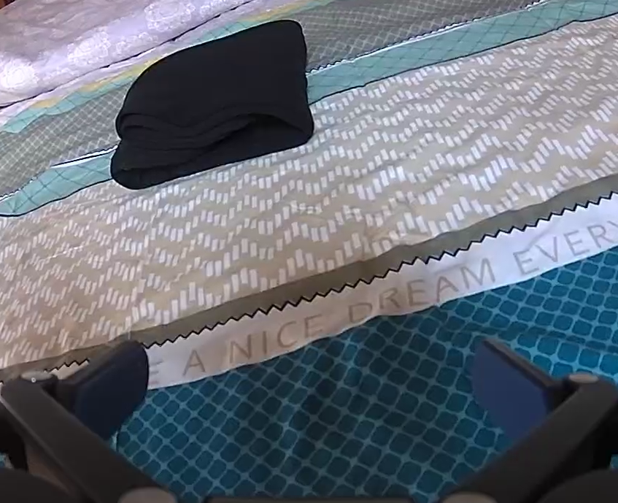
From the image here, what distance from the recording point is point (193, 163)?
1.737 feet

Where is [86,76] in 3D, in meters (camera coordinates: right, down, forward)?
(-0.473, -0.365, 1.044)

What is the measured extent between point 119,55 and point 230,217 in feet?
2.503

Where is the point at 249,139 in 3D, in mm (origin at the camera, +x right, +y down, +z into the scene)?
(-58, -107, 513)

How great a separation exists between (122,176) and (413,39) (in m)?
0.375

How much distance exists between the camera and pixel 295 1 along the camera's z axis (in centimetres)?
91.5

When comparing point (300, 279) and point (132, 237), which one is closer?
point (300, 279)

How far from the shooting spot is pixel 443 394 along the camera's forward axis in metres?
0.269

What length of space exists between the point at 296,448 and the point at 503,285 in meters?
0.152

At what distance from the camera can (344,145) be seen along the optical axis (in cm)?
48.9

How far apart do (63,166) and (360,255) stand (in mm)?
476

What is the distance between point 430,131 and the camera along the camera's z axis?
460 mm

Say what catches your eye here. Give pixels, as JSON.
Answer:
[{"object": "white band", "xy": [467, 275]}]

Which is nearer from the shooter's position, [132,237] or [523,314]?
[523,314]

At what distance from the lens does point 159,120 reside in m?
0.500

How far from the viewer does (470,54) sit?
0.555m

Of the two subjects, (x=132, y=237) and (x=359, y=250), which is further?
(x=132, y=237)

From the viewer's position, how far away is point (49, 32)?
113.3 cm
